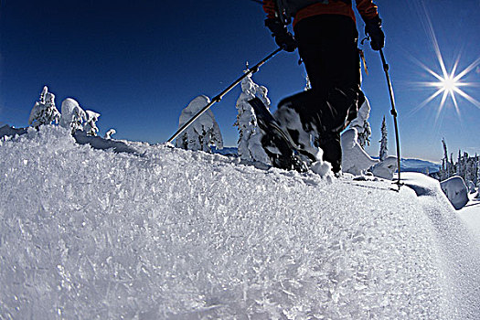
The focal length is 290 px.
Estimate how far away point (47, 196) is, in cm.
57.6
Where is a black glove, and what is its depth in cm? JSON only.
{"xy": [282, 35], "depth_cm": 191.0}
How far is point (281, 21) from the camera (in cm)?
184.5
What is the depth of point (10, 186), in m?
0.58
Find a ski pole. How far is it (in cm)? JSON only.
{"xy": [391, 111], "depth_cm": 193.0}
